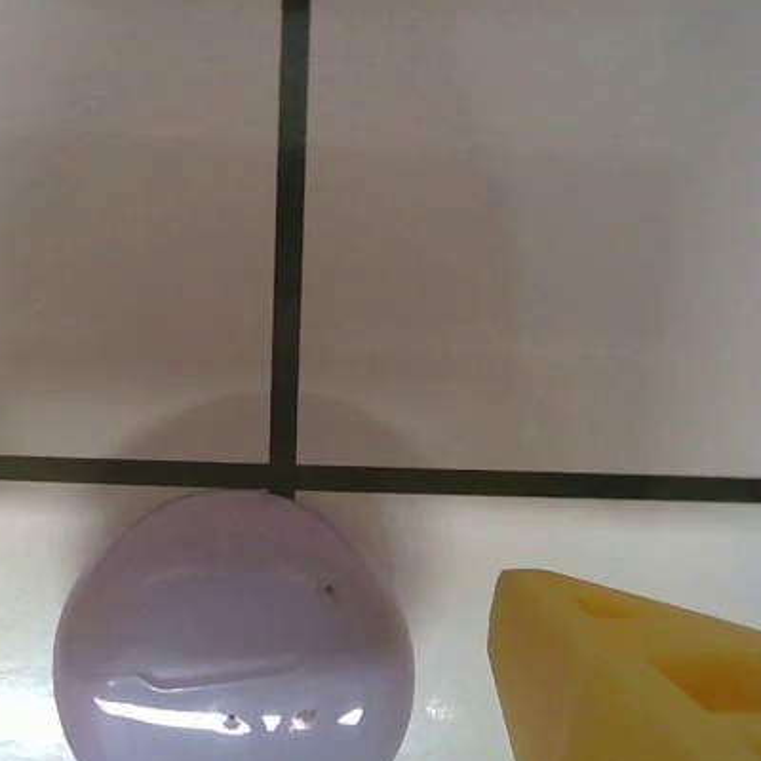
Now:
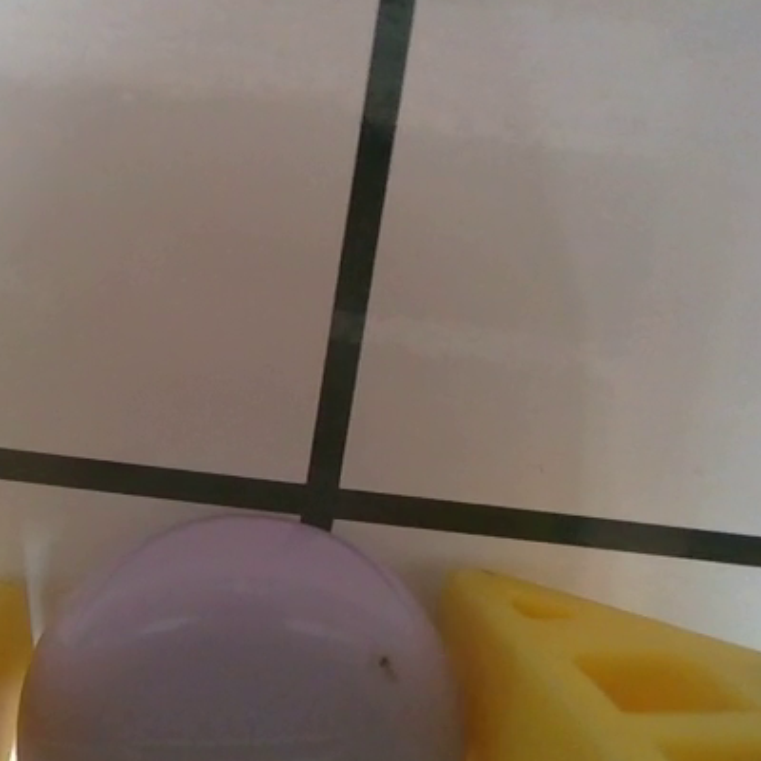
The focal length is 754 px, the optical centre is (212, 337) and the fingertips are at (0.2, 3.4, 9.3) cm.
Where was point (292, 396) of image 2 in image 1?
[248, 393]
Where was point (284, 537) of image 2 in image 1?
[249, 505]
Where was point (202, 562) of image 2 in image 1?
[181, 524]
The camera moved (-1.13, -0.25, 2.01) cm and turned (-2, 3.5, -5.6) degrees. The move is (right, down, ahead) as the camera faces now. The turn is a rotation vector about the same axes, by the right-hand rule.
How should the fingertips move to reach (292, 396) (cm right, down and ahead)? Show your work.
Same point in image 1: (248, 393)
Lens distortion: small
Corrected for the turn = (248, 393) rotated by (2, -3.5, 5.6) degrees = (198, 368)
Shift in x = 198 - 292 = -94 px
Pixels from centre = 198 - 212 = -14 px
Depth = (focal length * move right - pixels from centre * move ahead) / shift = (754 * (-1.13) - (-14) * 2.01) / (-94) = (-852.02 - (-28.14)) / (-94) = -823.88 / (-94) = 8.8 cm
Right of the camera = (x - centre x) * depth / focal length = (292 - 212) * 8.8 / 754 = 0.9 cm
Down from the camera = (y - centre y) * depth / focal length = (396 - 337) * 8.8 / 754 = 0.7 cm
Offset = (right, down, depth) - fingertips = (0.9, 0.7, 8.8) - (0.2, 3.4, 9.3) = (0.7, -2.7, -0.5) cm
Between the fingers? no
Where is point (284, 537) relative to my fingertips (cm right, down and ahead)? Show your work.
Same point in image 1: (249, 505)
Lens distortion: small
Corrected for the turn = (249, 505) rotated by (2, -3.5, 5.6) degrees = (188, 478)
Shift in x = 188 - 284 = -96 px
Pixels from centre = 188 - 212 = -24 px
Depth = (focal length * move right - pixels from centre * move ahead) / shift = (754 * (-1.13) - (-24) * 2.01) / (-96) = (-852.02 - (-48.24)) / (-96) = -803.78 / (-96) = 8.4 cm
Right of the camera = (x - centre x) * depth / focal length = (284 - 212) * 8.4 / 754 = 0.8 cm
Down from the camera = (y - centre y) * depth / focal length = (537 - 337) * 8.4 / 754 = 2.2 cm
Offset = (right, down, depth) - fingertips = (0.8, 2.2, 8.4) - (0.2, 3.4, 9.3) = (0.6, -1.2, -0.9) cm
Between the fingers? maybe
